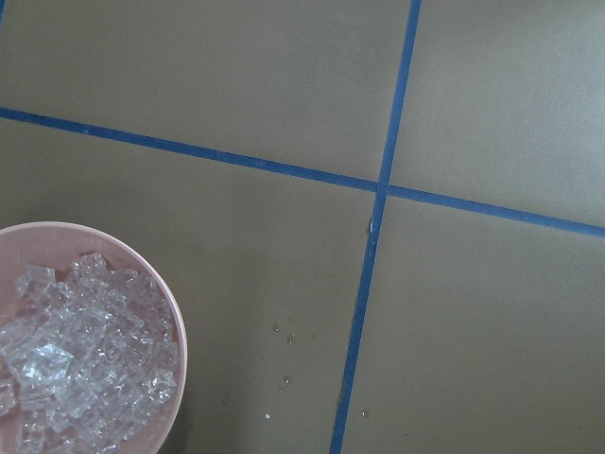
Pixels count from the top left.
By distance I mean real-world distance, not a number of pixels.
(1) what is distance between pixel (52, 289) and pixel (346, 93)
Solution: Roughly 12.8 inches.
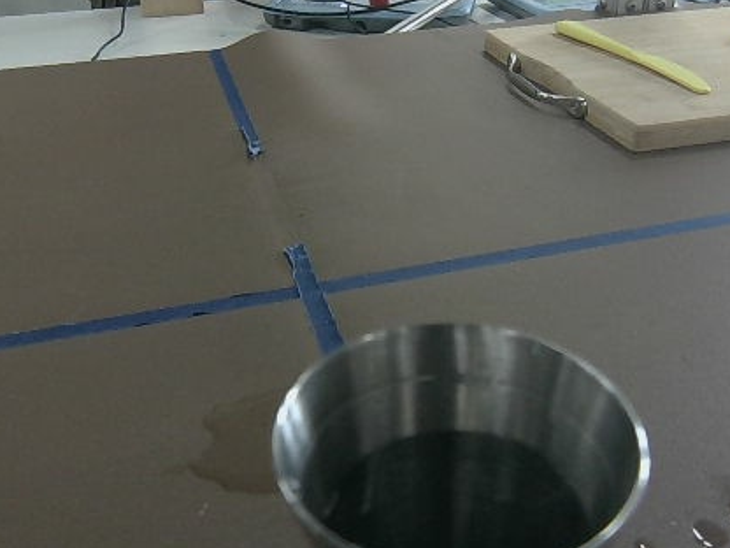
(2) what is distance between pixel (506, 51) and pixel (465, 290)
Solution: Roughly 12.8 inches.
